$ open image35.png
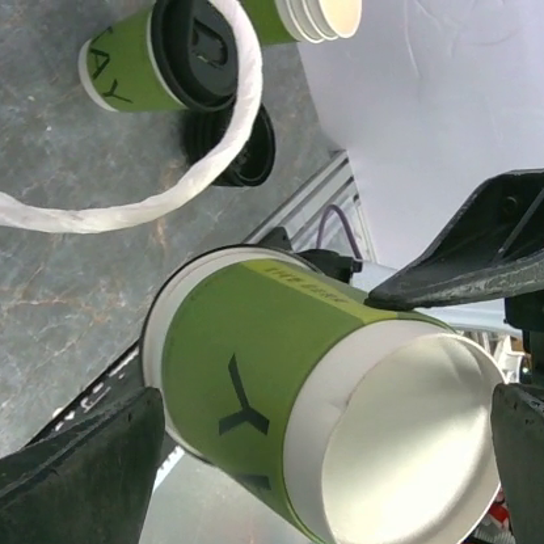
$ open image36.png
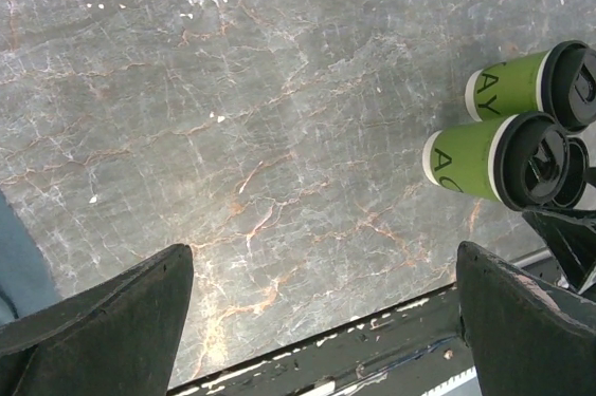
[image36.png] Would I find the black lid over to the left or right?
right

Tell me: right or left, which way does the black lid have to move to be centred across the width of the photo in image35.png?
right

